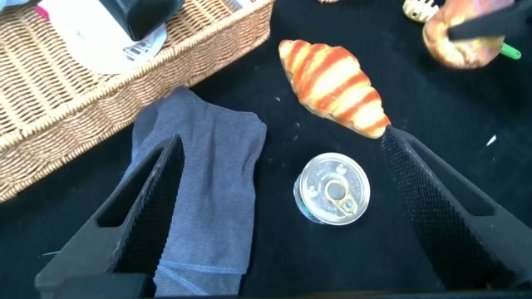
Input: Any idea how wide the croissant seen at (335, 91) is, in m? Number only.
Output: 0.073
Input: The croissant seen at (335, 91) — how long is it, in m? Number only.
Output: 0.122
